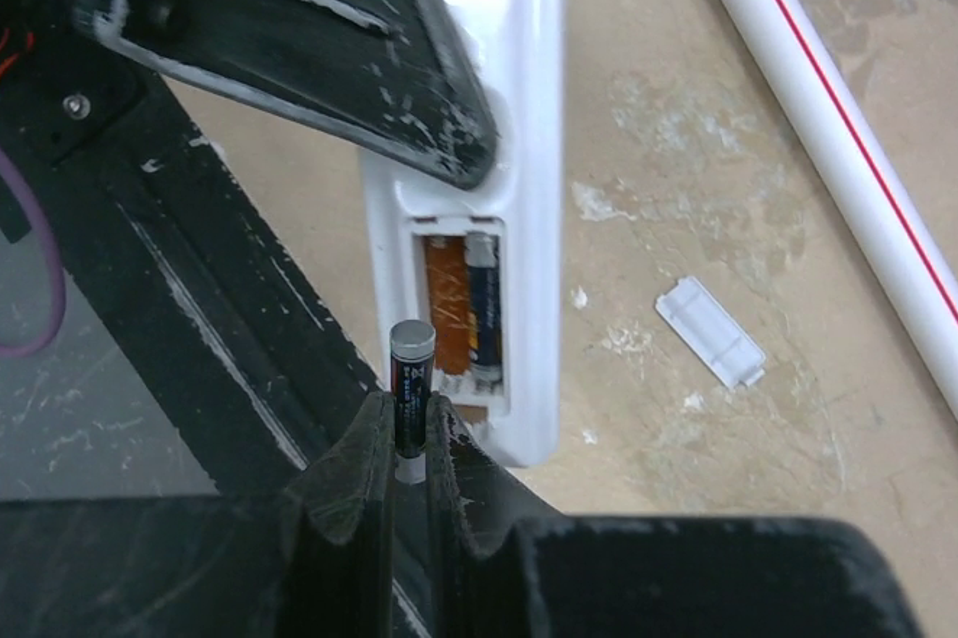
(1) When the flat ribbed cover at (709,332) is moved to the smooth white plastic remote control, does it go right or left in the photo?
Solution: left
(2) I'm trying to figure out the layout here. Is the held battery at (410,379) on the left or the right of the flat ribbed cover at (709,332) in the photo?
Solution: left
(3) From the camera's view, to reach the flat ribbed cover at (709,332), which way must the seated battery at (482,307) travel horizontally?
Solution: right
(4) Up or down in the image: which way must the seated battery at (482,307) move to reach the smooth white plastic remote control?
Solution: up
